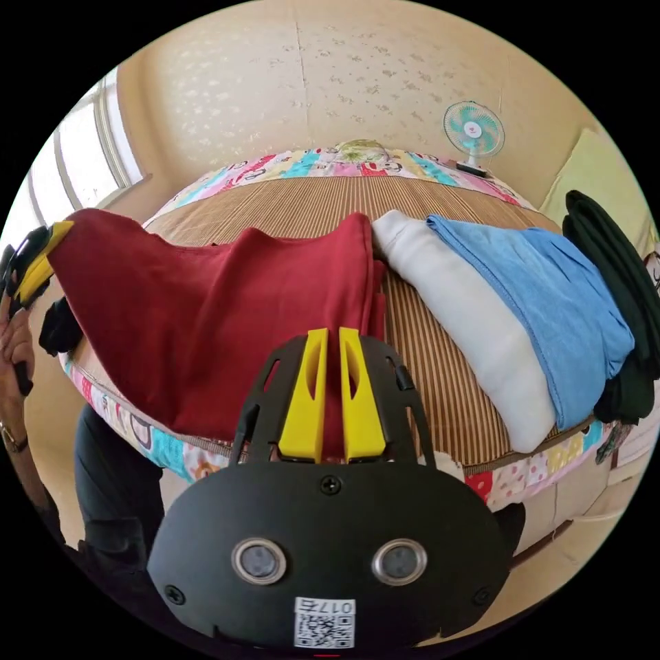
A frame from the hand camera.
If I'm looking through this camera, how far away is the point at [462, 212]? Approx. 35 cm.
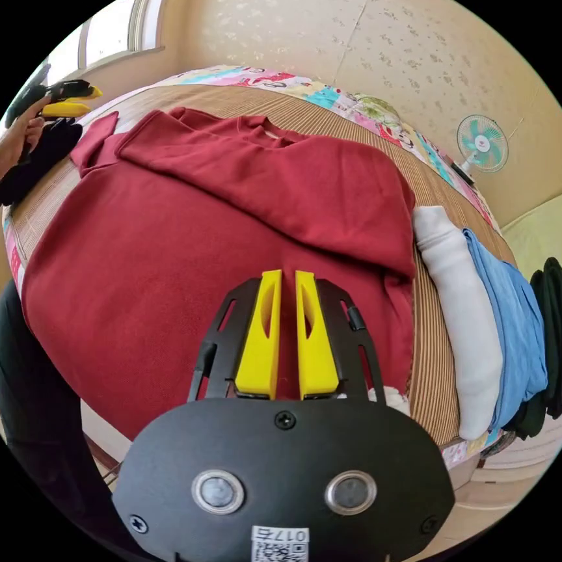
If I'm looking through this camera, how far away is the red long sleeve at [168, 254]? Approx. 13 cm.
